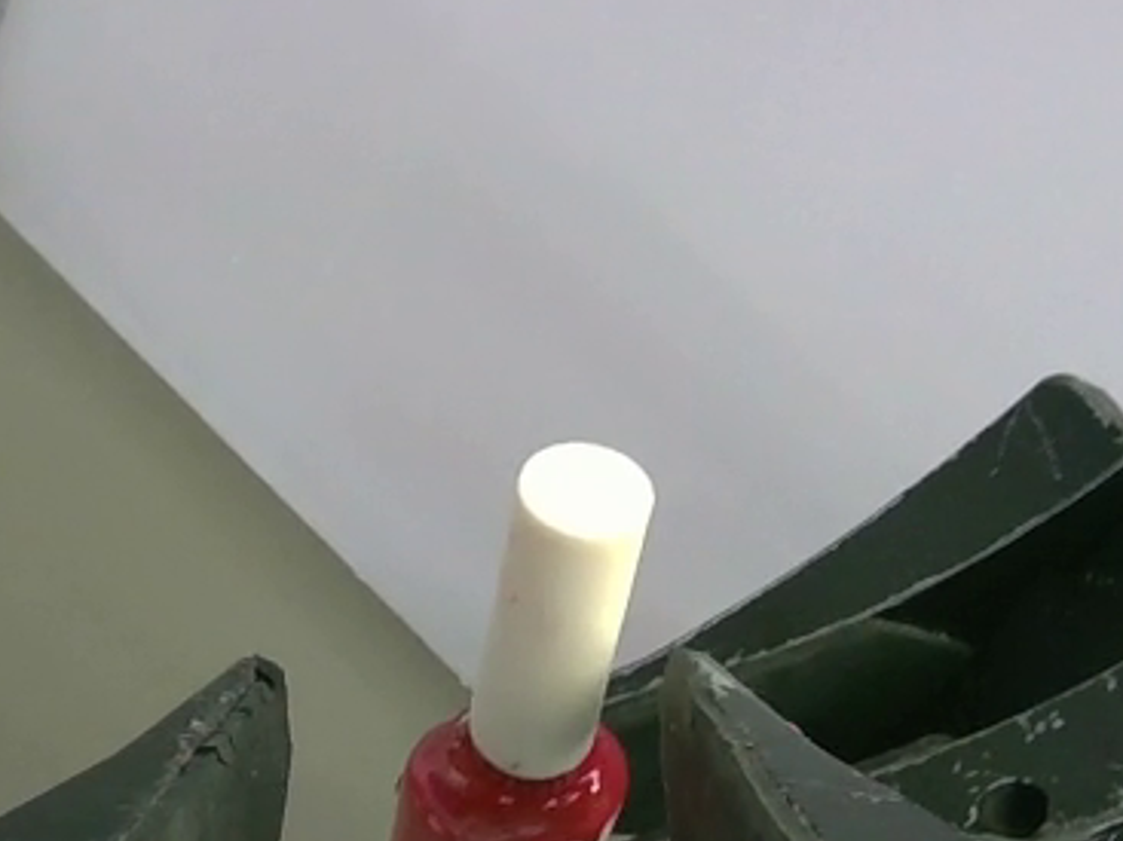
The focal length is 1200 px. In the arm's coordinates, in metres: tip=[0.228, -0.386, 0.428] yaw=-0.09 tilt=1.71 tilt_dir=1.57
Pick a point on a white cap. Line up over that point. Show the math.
White cap: at (561, 591)
Going straight down, the gripper lands at: (470, 681)
Gap right in the picture: about -0.003 m
Gap up in the picture: about -0.005 m, ignoring height (the point only appears above the landing spot because of the viewpoint)
Picture right, in the arm's axes = (cos(yaw), sin(yaw)) = (cos(-0.09), sin(-0.09)) = (0.996, -0.090)
Picture up, in the arm's axes = (-sin(yaw), cos(yaw)) = (0.090, 0.996)
Move = gap right * picture right + gap up * picture up = -0.003 * (0.996, -0.090) + (-0.005) * (0.090, 0.996) = (-0.003, -0.005) m
New position = tip + move = (0.228, -0.386) + (-0.003, -0.005) = (0.225, -0.391) m
Distance to move = sqrt((-0.003)^2 + (-0.005)^2) = 0.006 m
Lined up to begin with (within 0.02 m)? 0.006 < 0.02, so yes
